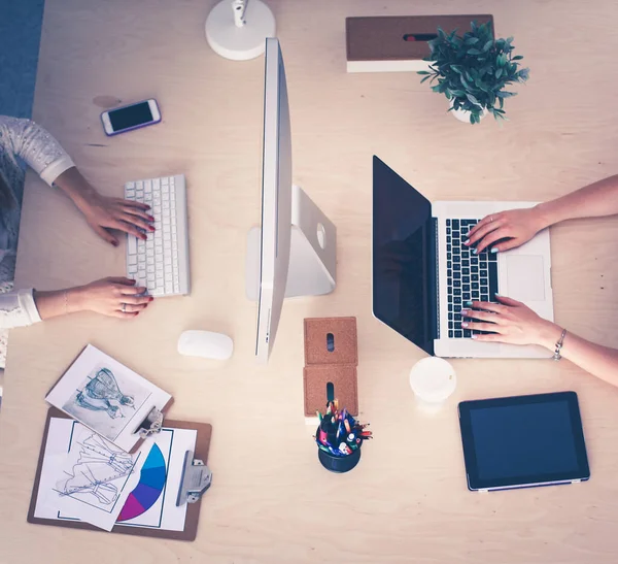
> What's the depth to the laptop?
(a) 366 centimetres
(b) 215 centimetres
(b)
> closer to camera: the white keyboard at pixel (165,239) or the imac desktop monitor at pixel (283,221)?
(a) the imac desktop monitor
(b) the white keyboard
(a)
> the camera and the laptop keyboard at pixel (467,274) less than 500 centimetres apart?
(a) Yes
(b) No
(a)
